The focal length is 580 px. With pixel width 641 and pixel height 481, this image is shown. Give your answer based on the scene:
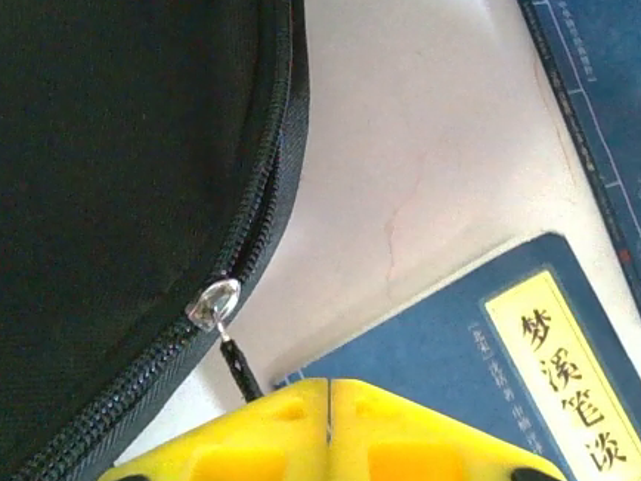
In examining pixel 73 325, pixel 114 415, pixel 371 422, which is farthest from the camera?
pixel 73 325

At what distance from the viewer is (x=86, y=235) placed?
0.190 m

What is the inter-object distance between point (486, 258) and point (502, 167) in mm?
46

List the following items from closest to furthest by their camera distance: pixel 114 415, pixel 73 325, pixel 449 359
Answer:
pixel 114 415 < pixel 73 325 < pixel 449 359

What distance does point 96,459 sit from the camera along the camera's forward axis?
5.17 inches

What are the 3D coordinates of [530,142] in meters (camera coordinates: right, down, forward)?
(0.101, -0.047, 0.276)

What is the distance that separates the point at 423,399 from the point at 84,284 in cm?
13.0

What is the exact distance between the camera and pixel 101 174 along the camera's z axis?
7.73 inches

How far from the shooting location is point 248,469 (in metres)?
0.075

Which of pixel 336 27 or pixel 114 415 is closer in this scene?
pixel 114 415

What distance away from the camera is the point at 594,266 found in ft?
0.901

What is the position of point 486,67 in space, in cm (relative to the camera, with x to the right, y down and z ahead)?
(8.1, -8.5, 27.6)

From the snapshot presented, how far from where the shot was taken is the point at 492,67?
0.910 feet

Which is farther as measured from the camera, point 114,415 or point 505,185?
point 505,185

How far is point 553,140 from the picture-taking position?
0.918ft

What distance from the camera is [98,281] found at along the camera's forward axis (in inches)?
7.32

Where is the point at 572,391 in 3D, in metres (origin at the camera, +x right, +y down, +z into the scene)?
(0.101, 0.060, 0.237)

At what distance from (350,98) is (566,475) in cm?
17.7

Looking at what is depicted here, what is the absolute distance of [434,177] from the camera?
25.8 centimetres

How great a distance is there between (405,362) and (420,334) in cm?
1.2

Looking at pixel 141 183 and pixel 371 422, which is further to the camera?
pixel 141 183

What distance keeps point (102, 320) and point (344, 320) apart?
0.309 ft

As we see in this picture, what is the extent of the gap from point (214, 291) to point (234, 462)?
6.2 centimetres
